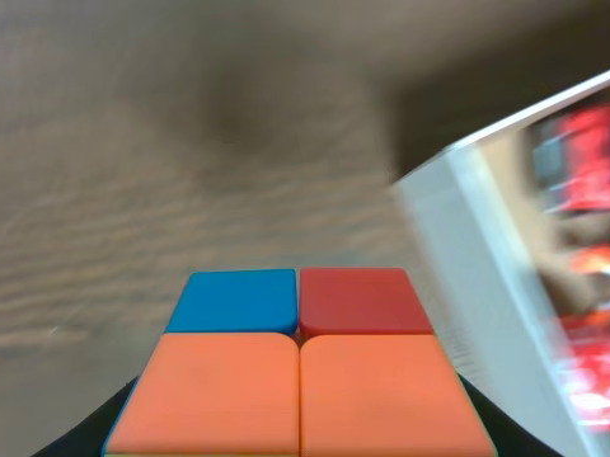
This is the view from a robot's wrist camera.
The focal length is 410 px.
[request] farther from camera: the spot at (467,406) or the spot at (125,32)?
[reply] The spot at (125,32).
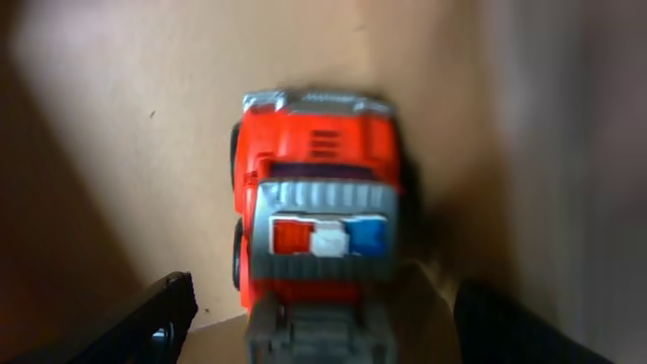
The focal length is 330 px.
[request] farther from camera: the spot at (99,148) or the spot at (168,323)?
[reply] The spot at (99,148).
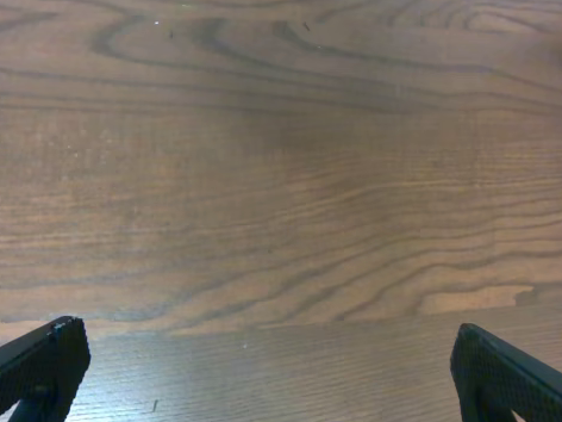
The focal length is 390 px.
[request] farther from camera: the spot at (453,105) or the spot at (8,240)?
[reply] The spot at (453,105).
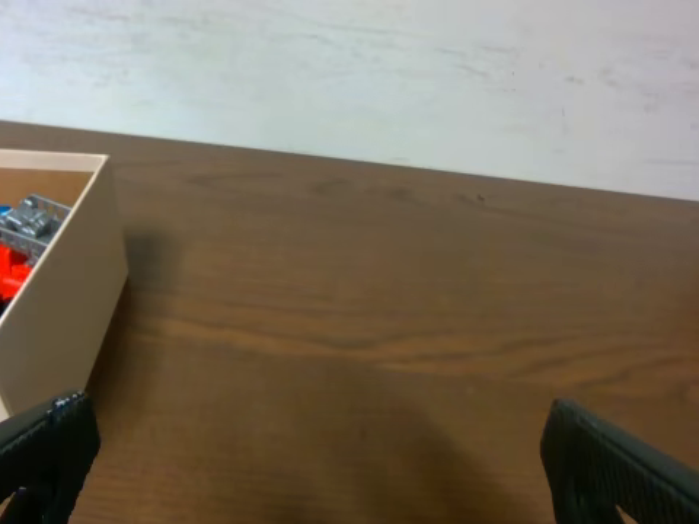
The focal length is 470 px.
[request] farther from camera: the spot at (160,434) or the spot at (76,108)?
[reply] The spot at (76,108).
